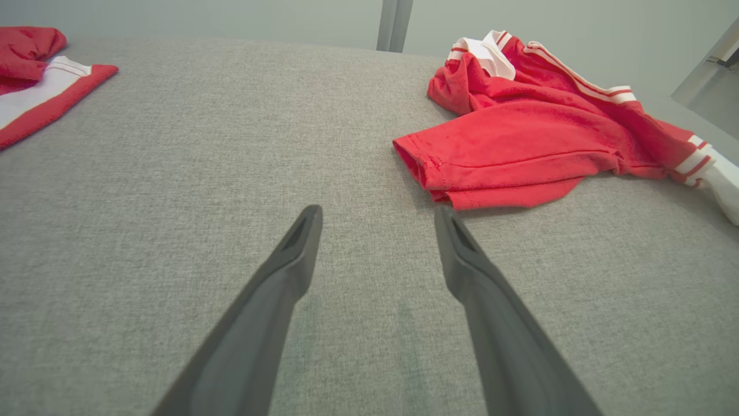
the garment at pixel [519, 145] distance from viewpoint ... 20.0 cm.
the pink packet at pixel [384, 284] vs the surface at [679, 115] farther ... No pink packet in view.
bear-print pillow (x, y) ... Not in view.
